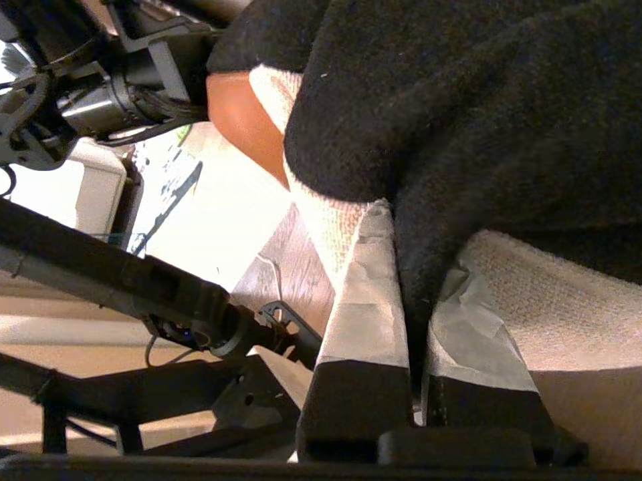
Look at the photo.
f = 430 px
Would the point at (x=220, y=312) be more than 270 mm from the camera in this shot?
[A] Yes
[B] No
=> [A] Yes
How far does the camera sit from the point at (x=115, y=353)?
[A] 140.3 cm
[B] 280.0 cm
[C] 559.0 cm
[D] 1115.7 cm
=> [A] 140.3 cm
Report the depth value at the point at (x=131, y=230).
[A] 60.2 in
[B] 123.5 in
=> [B] 123.5 in
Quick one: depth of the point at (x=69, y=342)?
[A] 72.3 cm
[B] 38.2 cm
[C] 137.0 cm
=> [C] 137.0 cm
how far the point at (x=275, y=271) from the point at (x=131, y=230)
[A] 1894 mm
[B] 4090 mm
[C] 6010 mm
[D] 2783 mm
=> [A] 1894 mm
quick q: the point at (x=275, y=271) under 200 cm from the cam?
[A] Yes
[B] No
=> [A] Yes
